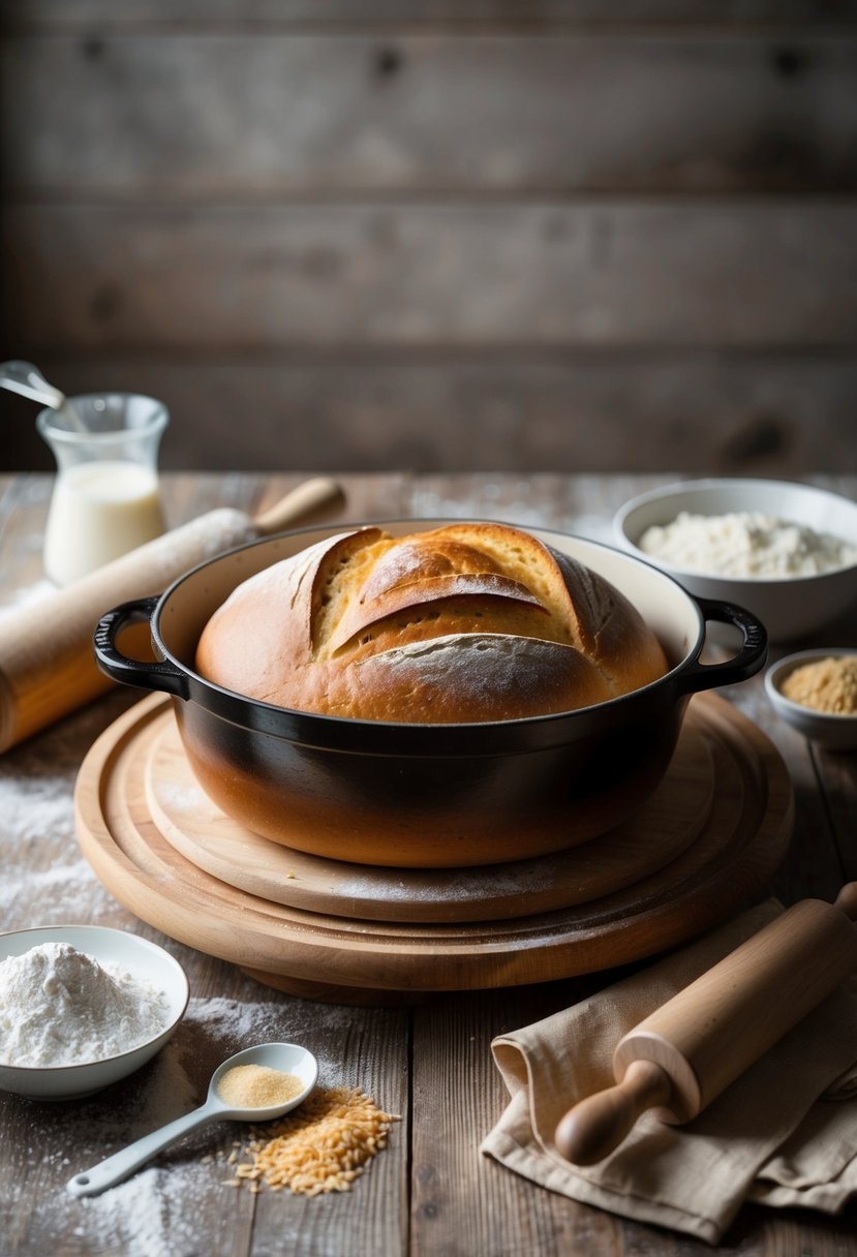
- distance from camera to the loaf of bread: 96.4 cm
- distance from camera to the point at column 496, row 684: 93.0 cm
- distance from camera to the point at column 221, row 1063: 88.8 cm
